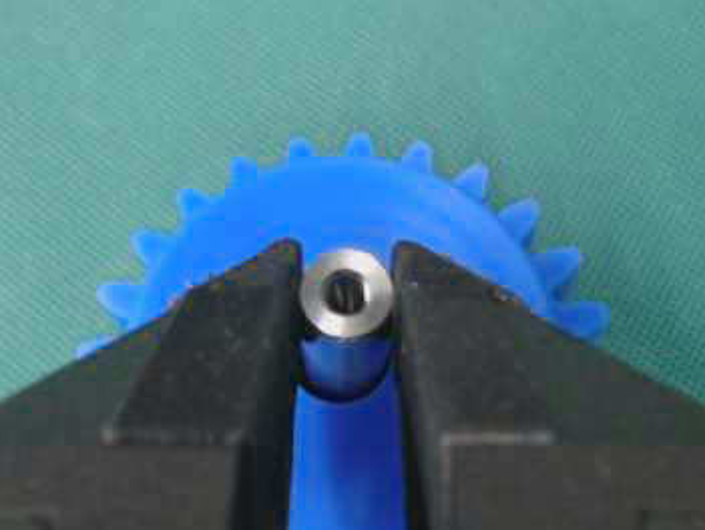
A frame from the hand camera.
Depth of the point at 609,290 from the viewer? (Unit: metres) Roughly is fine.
about 0.22 m
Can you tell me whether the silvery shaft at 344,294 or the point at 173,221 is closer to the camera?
the silvery shaft at 344,294
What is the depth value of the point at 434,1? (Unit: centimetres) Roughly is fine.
about 24 cm
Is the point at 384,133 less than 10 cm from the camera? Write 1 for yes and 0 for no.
0
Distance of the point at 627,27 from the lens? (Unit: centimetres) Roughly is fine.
about 24 cm
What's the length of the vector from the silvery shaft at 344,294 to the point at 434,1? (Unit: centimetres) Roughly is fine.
about 10 cm
